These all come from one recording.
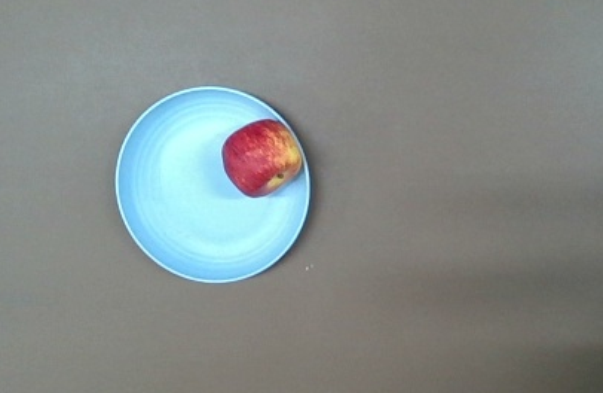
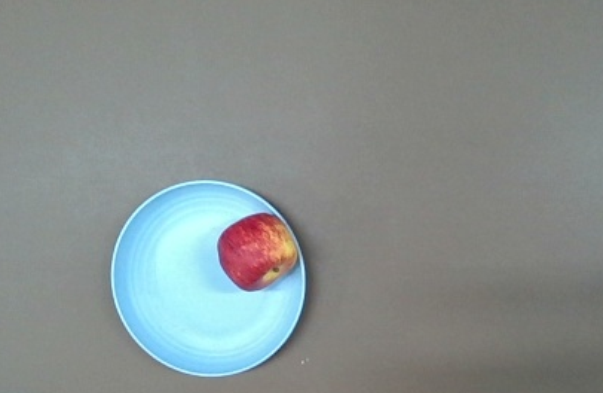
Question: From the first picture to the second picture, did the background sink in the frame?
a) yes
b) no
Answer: a)

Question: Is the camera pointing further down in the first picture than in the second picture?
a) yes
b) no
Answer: a)

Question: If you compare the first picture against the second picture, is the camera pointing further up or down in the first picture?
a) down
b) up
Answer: a)

